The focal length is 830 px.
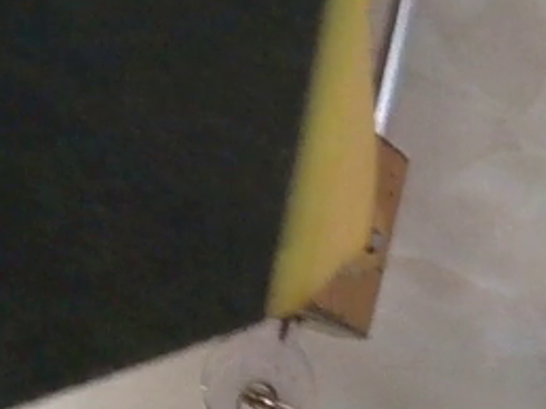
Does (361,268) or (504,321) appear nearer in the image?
(361,268)

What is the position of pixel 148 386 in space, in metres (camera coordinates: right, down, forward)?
(-0.023, 0.034, 0.154)

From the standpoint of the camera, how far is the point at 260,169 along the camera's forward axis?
66mm

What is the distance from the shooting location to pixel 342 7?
0.072m

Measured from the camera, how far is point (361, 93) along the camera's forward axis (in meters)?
0.076

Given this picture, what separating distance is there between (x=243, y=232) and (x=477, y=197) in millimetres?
111

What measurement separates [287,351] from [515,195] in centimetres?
5.6

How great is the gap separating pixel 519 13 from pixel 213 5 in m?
0.130

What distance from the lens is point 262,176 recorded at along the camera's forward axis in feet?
0.218

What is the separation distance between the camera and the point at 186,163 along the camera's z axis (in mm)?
61

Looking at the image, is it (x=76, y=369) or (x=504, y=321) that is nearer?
(x=76, y=369)

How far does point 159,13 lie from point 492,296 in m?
0.122

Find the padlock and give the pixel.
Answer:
(380, 239)

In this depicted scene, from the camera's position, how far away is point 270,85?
0.219 ft

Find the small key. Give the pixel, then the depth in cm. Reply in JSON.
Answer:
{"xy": [270, 403], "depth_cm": 15.6}

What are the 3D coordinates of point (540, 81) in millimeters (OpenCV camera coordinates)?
(55, -25, 174)

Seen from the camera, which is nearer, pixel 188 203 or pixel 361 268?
pixel 188 203

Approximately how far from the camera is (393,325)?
0.529ft

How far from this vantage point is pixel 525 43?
17.6 centimetres
